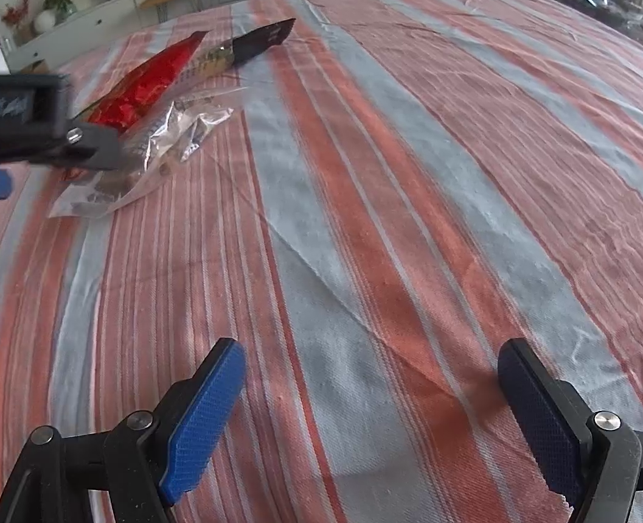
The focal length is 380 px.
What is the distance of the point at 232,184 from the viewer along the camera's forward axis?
193 mm

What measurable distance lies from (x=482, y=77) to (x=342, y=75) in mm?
109

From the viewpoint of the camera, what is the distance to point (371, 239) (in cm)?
15.7

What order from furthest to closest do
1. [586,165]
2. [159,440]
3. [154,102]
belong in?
[154,102], [586,165], [159,440]

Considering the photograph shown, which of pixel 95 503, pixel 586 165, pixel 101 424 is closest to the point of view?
pixel 95 503

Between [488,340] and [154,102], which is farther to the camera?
[154,102]

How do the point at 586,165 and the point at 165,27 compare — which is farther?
the point at 165,27

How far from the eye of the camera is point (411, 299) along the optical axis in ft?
0.448

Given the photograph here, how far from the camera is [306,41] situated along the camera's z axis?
317mm

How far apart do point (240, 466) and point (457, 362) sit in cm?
8.1

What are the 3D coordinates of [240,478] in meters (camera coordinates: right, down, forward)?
(-0.028, 0.070, 0.105)

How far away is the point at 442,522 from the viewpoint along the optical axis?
8.7cm

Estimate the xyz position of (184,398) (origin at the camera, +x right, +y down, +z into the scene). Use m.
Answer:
(-0.035, 0.034, 0.085)

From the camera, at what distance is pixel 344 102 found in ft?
0.759

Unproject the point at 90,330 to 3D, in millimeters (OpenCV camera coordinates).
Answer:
(-107, 32, 147)

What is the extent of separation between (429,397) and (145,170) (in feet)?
0.561

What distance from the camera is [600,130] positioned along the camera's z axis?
0.625 ft

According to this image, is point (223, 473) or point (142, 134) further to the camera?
point (142, 134)

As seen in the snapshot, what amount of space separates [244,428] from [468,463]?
7.3cm

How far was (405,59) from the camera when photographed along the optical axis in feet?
0.890

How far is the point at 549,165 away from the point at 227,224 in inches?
6.82

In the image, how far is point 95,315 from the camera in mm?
152

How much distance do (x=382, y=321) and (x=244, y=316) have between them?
0.173 feet
